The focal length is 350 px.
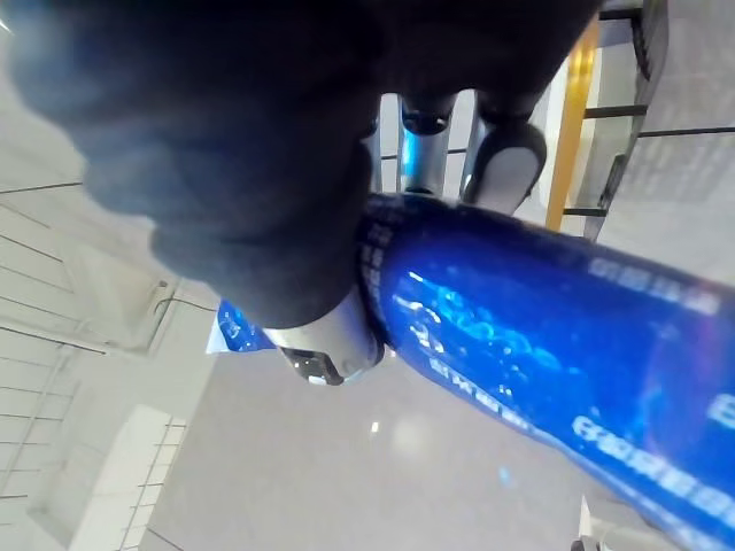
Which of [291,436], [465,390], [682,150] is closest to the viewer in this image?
[465,390]

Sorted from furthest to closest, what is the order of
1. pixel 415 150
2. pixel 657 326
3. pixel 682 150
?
pixel 682 150, pixel 415 150, pixel 657 326

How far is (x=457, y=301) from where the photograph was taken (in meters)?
0.084

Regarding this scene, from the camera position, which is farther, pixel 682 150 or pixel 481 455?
pixel 481 455

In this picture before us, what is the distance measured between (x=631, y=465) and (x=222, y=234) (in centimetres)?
8.7

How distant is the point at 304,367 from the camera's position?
0.339 feet

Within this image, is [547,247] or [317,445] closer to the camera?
[547,247]

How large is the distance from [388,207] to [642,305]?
6.5 centimetres

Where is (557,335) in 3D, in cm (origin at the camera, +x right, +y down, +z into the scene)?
(4.2, 1.0, 7.1)

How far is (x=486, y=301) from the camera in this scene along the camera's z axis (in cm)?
8.1

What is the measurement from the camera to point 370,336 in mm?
104

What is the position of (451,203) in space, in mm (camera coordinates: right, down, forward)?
(27, -25, 100)

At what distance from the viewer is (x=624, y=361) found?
0.064 metres

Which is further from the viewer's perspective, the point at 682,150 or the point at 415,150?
the point at 682,150

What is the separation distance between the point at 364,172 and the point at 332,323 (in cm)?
4.0

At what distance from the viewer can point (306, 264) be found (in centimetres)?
7.7

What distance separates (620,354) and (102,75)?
0.093m

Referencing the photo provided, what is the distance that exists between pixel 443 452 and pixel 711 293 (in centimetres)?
98.4

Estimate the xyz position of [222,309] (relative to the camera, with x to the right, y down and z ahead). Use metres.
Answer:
(-0.045, 0.007, 0.115)

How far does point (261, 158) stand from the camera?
56 millimetres

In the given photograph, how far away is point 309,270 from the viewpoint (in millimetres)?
79

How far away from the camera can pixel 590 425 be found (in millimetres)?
66

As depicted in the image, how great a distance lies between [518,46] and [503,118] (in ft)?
0.111
